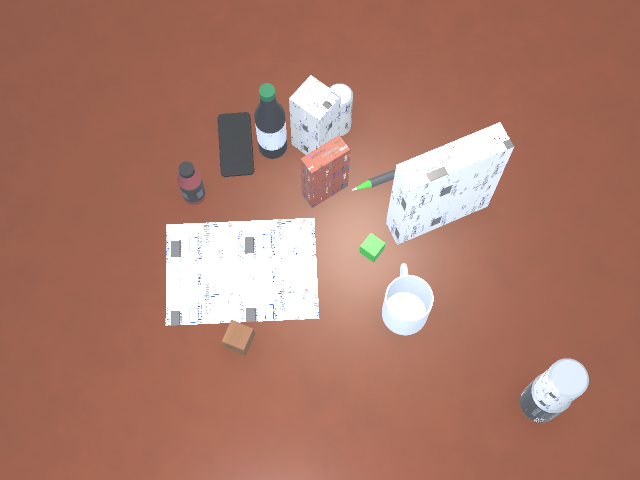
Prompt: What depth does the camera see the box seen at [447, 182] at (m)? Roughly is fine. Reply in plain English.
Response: In this image, the depth of the box seen at [447, 182] is roughly 1.6 metres.

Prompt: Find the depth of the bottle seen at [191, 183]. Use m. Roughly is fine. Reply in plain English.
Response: The bottle seen at [191, 183] is at a depth of 1.8 metres.

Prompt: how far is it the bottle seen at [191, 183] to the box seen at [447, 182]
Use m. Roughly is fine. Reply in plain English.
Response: Measured point to point, the bottle seen at [191, 183] and the box seen at [447, 182] are 0.5 metres apart.

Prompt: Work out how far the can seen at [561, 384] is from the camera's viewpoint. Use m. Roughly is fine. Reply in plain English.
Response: As far as I can tell, the can seen at [561, 384] is 1.5 metres from the camera.

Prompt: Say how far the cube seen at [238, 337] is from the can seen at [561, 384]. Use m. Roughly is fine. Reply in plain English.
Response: The cube seen at [238, 337] and the can seen at [561, 384] sit about 0.6 metres from each other.

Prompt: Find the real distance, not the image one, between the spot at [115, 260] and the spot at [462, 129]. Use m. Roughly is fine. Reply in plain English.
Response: Going straight from the spot at [115, 260] to the spot at [462, 129] covers 0.8 metres.

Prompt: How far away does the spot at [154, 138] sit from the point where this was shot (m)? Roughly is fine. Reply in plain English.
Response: From the lens, the spot at [154, 138] is about 1.9 metres away.

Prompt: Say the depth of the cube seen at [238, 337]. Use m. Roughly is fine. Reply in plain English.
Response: The cube seen at [238, 337] sits 1.7 metres from the camera.

